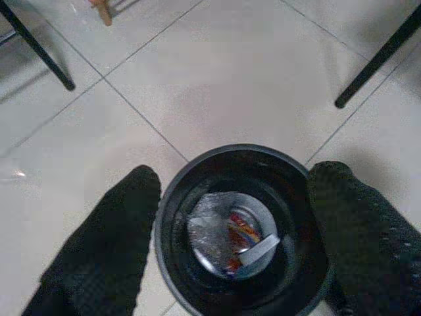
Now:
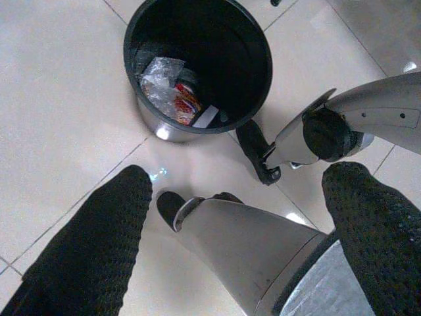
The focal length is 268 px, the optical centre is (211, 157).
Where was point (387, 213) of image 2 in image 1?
on the gripper
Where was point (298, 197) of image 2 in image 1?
out of view
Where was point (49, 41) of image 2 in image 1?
hidden
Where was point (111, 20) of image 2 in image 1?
[165, 154]
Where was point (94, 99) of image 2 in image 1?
hidden
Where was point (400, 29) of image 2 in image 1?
out of view
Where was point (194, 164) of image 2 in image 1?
out of view
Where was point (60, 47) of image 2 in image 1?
hidden
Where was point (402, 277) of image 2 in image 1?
on the gripper
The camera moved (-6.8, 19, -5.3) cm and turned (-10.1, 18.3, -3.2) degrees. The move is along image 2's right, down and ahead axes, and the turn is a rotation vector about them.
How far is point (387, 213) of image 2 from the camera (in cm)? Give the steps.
In image 1: it moves with the camera, so can't triangulate
Depth by eye ≈ 6.8 cm
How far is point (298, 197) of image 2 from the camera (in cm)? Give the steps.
In image 1: out of view, so can't triangulate
Depth by eye ≈ 68.9 cm
